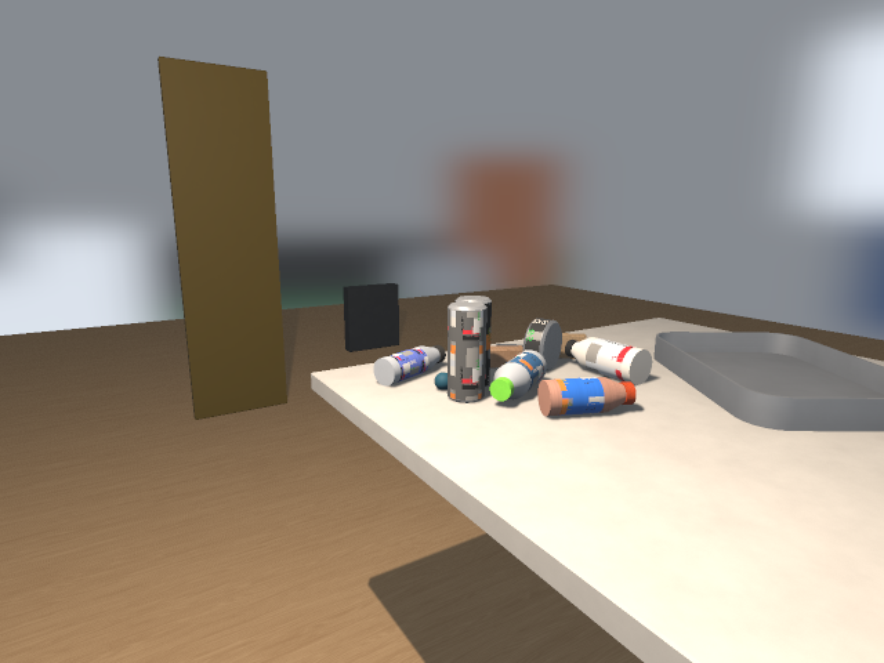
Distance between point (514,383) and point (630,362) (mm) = 199
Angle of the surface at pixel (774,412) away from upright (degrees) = 0
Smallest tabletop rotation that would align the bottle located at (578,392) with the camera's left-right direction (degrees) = 10
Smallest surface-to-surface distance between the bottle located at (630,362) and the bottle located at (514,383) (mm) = 90
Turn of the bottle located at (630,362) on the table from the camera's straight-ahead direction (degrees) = 34
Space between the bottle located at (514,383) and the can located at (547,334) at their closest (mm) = 31
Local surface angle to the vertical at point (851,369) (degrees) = 0
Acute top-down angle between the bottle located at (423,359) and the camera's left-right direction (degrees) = 53
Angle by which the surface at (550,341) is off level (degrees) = 89
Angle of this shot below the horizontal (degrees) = 13
